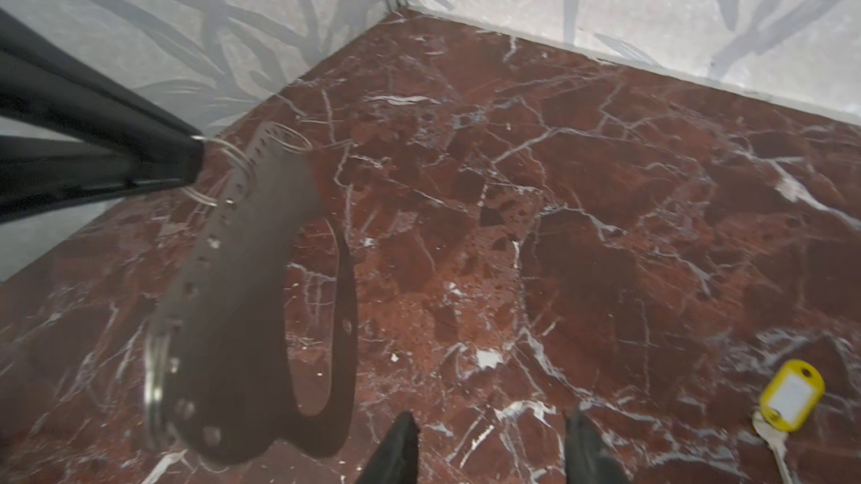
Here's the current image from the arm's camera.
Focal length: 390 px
Tell me how long the yellow tag at (x=794, y=389) is, end to end. [millimeters] Digits only.
49

Say the depth of the yellow tag at (x=794, y=389). [millimeters] Digits only.
245

what depth is the small key at (x=775, y=437) at
[millimeters] Digits only.
235

